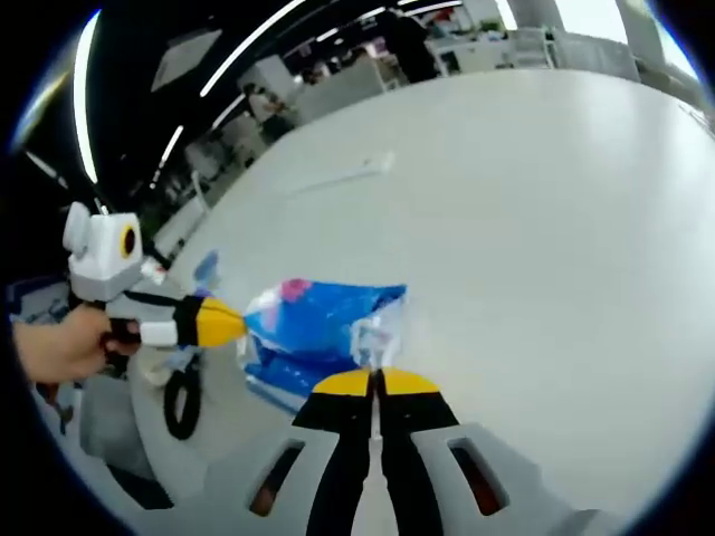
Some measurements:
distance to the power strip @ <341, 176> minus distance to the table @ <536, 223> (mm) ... 189
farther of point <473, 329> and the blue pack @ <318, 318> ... blue pack @ <318, 318>
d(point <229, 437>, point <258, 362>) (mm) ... 88
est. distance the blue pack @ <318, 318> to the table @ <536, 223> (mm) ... 183
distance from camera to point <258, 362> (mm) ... 167
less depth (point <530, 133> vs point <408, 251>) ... point <408, 251>
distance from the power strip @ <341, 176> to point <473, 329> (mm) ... 289
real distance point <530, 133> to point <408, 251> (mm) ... 239
